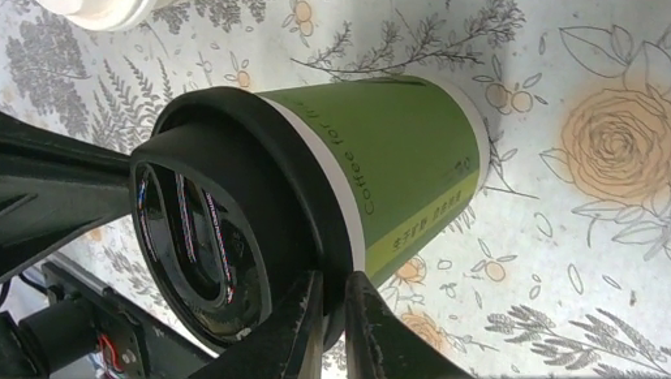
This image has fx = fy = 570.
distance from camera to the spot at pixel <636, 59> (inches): 7.3
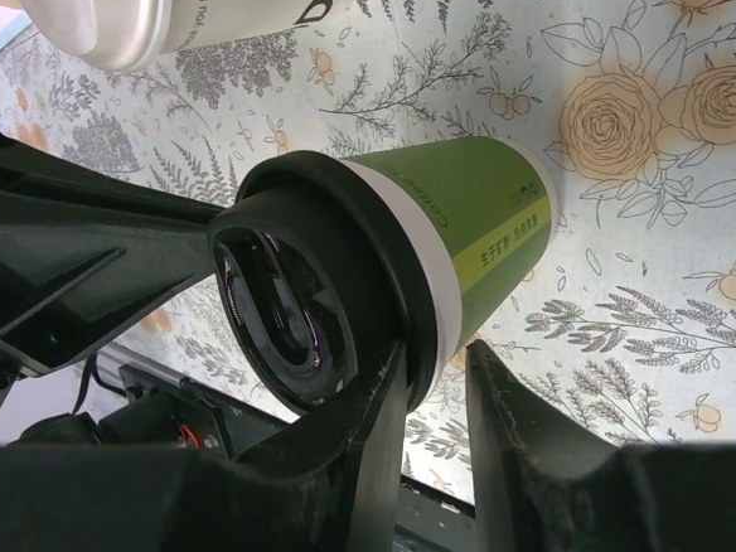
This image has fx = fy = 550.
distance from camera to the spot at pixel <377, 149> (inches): 11.2
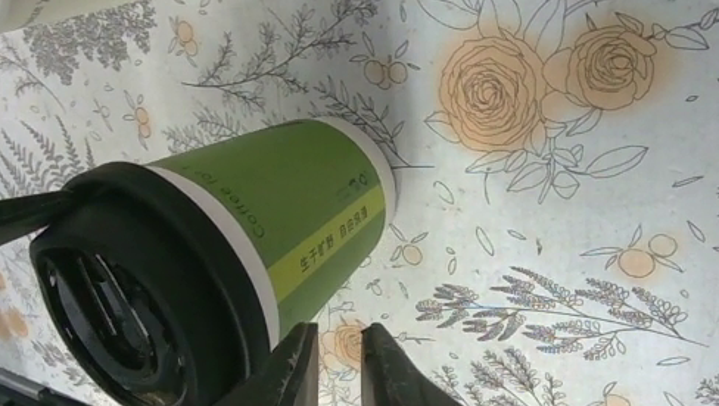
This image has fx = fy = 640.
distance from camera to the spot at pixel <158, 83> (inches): 12.8
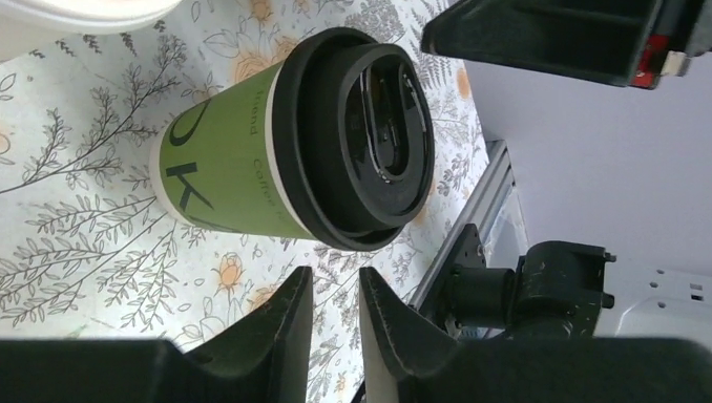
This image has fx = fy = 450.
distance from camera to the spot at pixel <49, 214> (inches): 7.2
